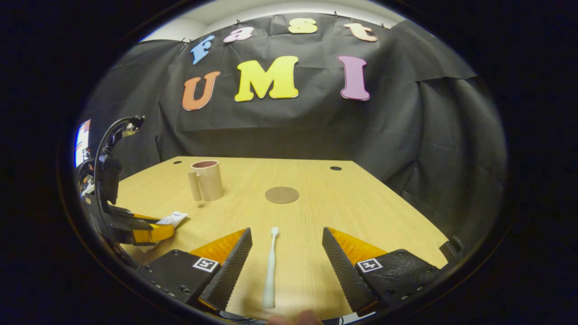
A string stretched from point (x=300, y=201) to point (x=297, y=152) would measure 42.1 cm.
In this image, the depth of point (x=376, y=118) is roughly 59.5 cm.
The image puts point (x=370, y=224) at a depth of 24.7 cm.
